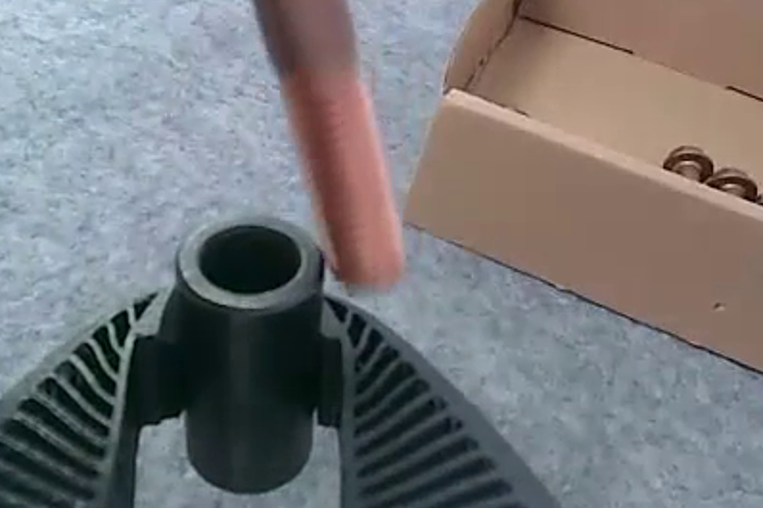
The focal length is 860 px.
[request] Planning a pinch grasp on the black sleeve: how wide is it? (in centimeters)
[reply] 2.4
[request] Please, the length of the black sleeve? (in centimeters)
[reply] 4.2
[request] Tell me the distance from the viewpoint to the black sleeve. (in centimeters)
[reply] 11.4
